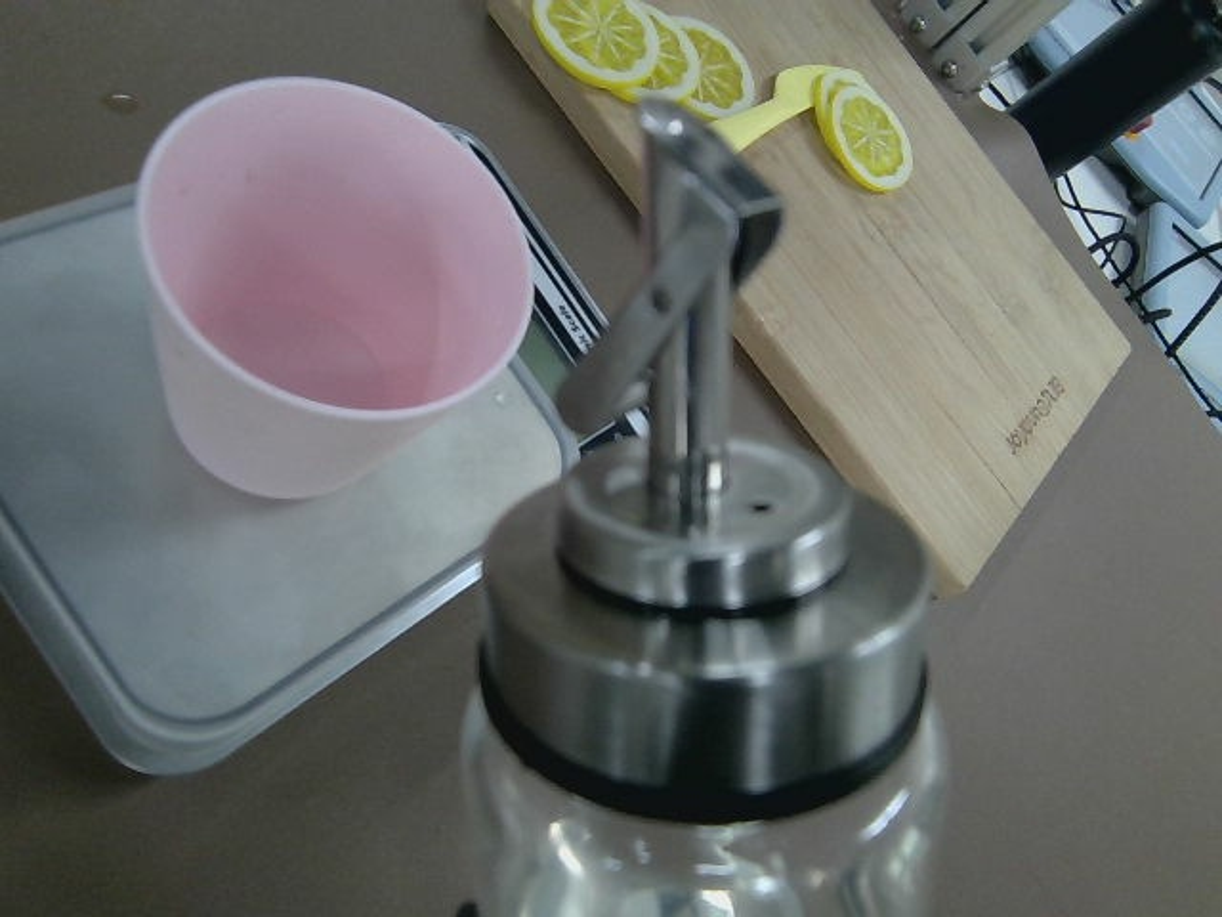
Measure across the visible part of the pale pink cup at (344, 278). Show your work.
True size: about 7.5 cm
Endpoints: (151, 309), (526, 249)
Size in the image = sqrt((526 - 151)^2 + (309 - 249)^2) = 380 px
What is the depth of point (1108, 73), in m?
0.638
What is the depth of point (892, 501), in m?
0.379
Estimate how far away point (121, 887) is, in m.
0.221
